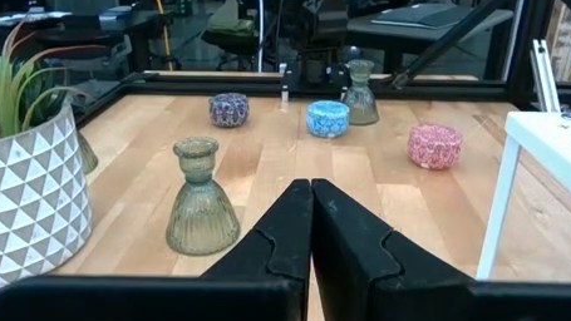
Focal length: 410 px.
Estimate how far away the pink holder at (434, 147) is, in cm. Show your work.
Real size ≈ 6.0 cm
Edges: (409, 143), (459, 150)
Apparent size = sqrt((459 - 409)^2 + (150 - 143)^2) = 50 px
Depth = focal length * real size / apparent size = 410 * 6.0 / 50 = 49.2 cm
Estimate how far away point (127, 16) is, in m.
2.48
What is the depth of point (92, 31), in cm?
212.2
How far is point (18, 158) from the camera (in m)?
0.30
